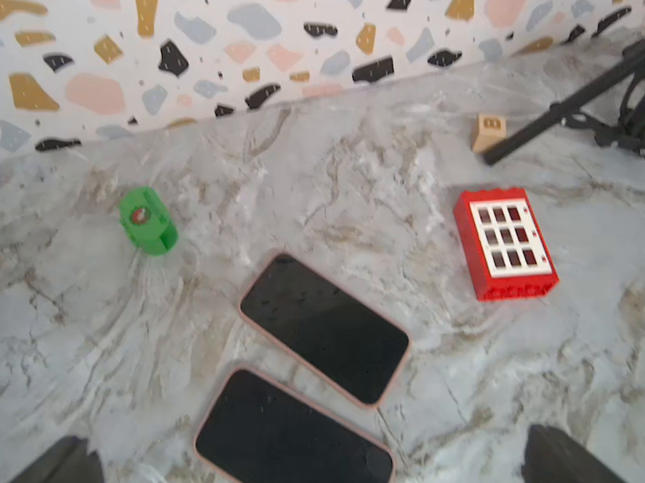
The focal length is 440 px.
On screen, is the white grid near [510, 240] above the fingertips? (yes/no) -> Yes.
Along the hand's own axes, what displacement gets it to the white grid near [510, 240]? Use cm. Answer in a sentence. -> The TCP reaches the white grid near [510, 240] after a tool-frame translation of 18.4 cm to the right, 12.7 cm down and 28.9 cm forward.
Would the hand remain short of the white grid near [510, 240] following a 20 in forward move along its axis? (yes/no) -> No
